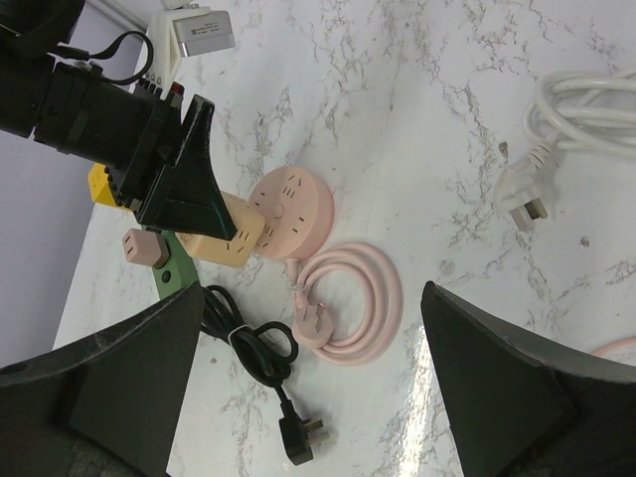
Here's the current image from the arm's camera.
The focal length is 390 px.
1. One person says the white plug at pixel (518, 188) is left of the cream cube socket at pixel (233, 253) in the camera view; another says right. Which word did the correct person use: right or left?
Right.
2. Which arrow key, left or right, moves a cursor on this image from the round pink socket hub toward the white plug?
Right.
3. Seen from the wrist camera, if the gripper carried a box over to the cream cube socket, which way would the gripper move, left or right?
Left.
